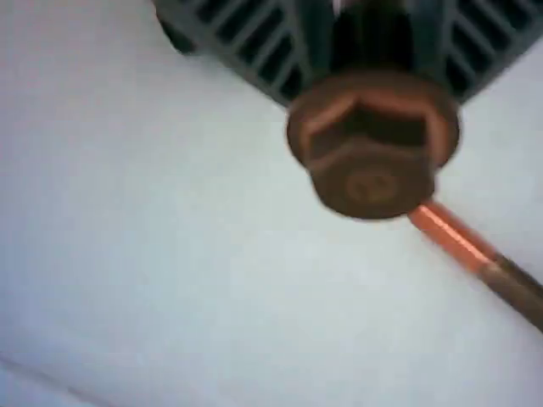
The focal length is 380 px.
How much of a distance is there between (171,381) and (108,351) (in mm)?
46

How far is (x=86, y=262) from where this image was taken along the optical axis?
0.240 metres

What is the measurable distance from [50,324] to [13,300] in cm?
2.6

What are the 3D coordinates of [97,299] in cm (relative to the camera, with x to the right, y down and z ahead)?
(-11.0, 6.1, 24.3)

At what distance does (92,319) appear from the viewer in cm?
24.4

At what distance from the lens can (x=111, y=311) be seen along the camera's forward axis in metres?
0.245

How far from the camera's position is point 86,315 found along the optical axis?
244mm

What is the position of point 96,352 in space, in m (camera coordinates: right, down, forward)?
(-0.112, 0.095, 0.246)

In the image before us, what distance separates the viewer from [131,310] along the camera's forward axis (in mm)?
247

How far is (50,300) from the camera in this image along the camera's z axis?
0.239 meters

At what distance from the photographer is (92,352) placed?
0.246 meters

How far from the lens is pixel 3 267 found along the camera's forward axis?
0.234 m

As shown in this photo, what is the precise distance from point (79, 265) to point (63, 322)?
0.124ft

